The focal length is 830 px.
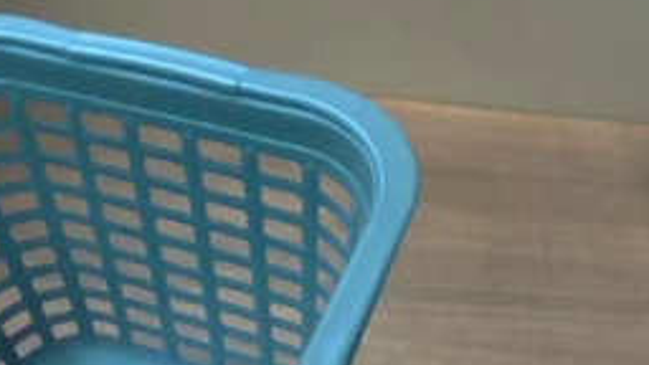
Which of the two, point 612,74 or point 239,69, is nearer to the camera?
point 239,69

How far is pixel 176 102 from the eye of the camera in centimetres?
40.1

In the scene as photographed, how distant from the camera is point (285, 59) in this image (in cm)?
83.7

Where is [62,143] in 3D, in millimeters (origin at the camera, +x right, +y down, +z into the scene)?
(-147, -23, 484)

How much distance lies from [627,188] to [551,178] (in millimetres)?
69

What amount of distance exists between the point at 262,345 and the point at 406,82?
14.14 inches

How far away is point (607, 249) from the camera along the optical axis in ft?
2.22

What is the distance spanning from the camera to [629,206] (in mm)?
710

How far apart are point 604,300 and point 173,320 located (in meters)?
0.33

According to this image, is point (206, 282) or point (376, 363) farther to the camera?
point (376, 363)

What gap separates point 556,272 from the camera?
0.66m

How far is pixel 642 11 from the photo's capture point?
699 mm

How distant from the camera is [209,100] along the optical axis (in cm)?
39.1

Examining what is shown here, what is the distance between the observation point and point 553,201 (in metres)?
0.72

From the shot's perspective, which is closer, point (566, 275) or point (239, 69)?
point (239, 69)

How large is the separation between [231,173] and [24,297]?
0.801 feet

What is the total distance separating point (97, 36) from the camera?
1.351 ft

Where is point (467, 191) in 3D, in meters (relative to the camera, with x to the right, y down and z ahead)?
(0.130, 0.008, 0.737)

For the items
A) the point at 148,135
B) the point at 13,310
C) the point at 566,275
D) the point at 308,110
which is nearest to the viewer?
the point at 308,110

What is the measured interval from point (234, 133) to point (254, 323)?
214mm

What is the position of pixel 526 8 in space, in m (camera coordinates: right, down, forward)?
(0.183, -0.157, 0.726)

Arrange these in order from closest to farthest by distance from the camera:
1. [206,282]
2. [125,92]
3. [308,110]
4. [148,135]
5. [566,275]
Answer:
[308,110] → [125,92] → [148,135] → [206,282] → [566,275]

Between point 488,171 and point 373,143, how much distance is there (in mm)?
423
